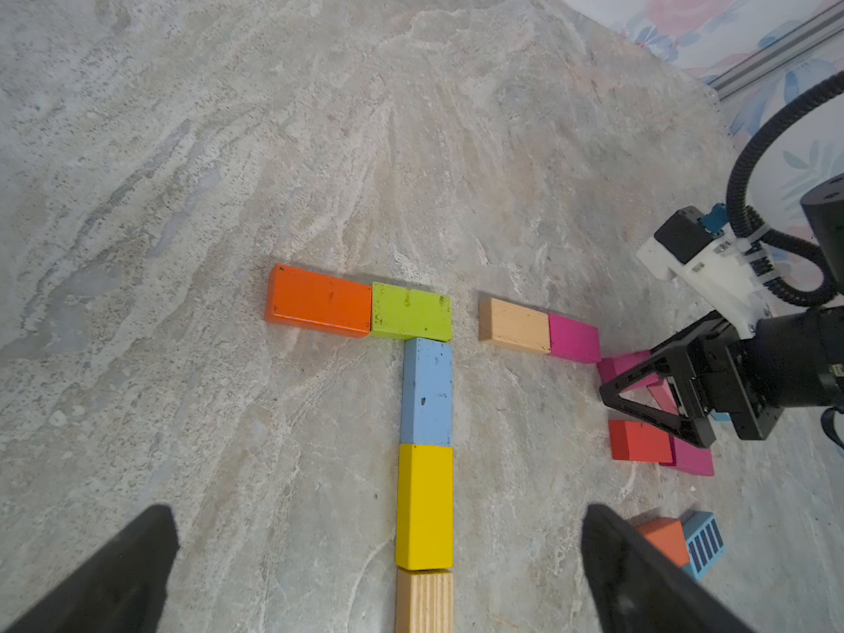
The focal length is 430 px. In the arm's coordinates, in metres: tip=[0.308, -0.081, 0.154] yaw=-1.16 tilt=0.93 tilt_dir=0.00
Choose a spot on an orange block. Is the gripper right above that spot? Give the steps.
Orange block: at (319, 302)
Spot straight below the gripper: (244, 481)
Gap right in the picture ~ 0.028 m
Gap up in the picture ~ 0.088 m
Picture right, in the arm's axes = (cos(yaw), sin(yaw)) = (cos(-1.16), sin(-1.16)) = (0.399, -0.917)
Picture up, in the arm's axes = (-sin(yaw), cos(yaw)) = (0.917, 0.399)
Move = gap right * picture right + gap up * picture up = 0.028 * (0.399, -0.917) + 0.088 * (0.917, 0.399) = (0.092, 0.009) m
Goal = tip + move = (0.308, -0.081) + (0.092, 0.009) = (0.400, -0.072) m
Distance to move = sqrt(0.092**2 + 0.009**2) = 0.092 m
Lined up (within 0.02 m)? 0.092 >= 0.02, so no
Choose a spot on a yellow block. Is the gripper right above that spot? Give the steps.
Yellow block: at (425, 464)
Spot straight below the gripper: (244, 481)
Gap right in the picture ~ 0.099 m
Gap up in the picture ~ 0.006 m
Picture right, in the arm's axes = (cos(yaw), sin(yaw)) = (cos(-1.16), sin(-1.16)) = (0.399, -0.917)
Picture up, in the arm's axes = (-sin(yaw), cos(yaw)) = (0.917, 0.399)
Move = gap right * picture right + gap up * picture up = 0.099 * (0.399, -0.917) + 0.006 * (0.917, 0.399) = (0.045, -0.088) m
Goal = tip + move = (0.308, -0.081) + (0.045, -0.088) = (0.353, -0.169) m
Distance to move = sqrt(0.045**2 + (-0.088)**2) = 0.099 m
Lined up (within 0.02 m)? 0.099 >= 0.02, so no
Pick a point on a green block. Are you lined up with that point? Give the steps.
Green block: at (408, 313)
Spot straight below the gripper: (244, 481)
Gap right in the picture ~ 0.088 m
Gap up in the picture ~ 0.089 m
Picture right, in the arm's axes = (cos(yaw), sin(yaw)) = (cos(-1.16), sin(-1.16)) = (0.399, -0.917)
Picture up, in the arm's axes = (-sin(yaw), cos(yaw)) = (0.917, 0.399)
Move = gap right * picture right + gap up * picture up = 0.088 * (0.399, -0.917) + 0.089 * (0.917, 0.399) = (0.117, -0.045) m
Goal = tip + move = (0.308, -0.081) + (0.117, -0.045) = (0.425, -0.126) m
Distance to move = sqrt(0.117**2 + (-0.045)**2) = 0.125 m
Lined up (within 0.02 m)? 0.125 >= 0.02, so no
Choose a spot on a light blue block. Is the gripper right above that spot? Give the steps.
Light blue block: at (429, 355)
Spot straight below the gripper: (244, 481)
Gap right in the picture ~ 0.104 m
Gap up in the picture ~ 0.066 m
Picture right, in the arm's axes = (cos(yaw), sin(yaw)) = (cos(-1.16), sin(-1.16)) = (0.399, -0.917)
Picture up, in the arm's axes = (-sin(yaw), cos(yaw)) = (0.917, 0.399)
Move = gap right * picture right + gap up * picture up = 0.104 * (0.399, -0.917) + 0.066 * (0.917, 0.399) = (0.102, -0.069) m
Goal = tip + move = (0.308, -0.081) + (0.102, -0.069) = (0.410, -0.150) m
Distance to move = sqrt(0.102**2 + (-0.069)**2) = 0.123 m
Lined up (within 0.02 m)? 0.123 >= 0.02, so no
